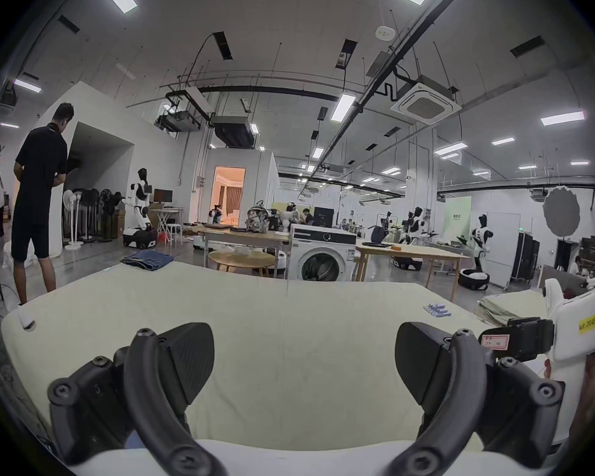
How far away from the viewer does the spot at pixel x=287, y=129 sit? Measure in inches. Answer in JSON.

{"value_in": 334.9}

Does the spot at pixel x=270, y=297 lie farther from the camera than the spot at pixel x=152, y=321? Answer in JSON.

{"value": true}

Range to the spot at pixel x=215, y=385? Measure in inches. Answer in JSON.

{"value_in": 12.9}

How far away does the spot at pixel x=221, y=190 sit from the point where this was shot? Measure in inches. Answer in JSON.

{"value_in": 261.2}

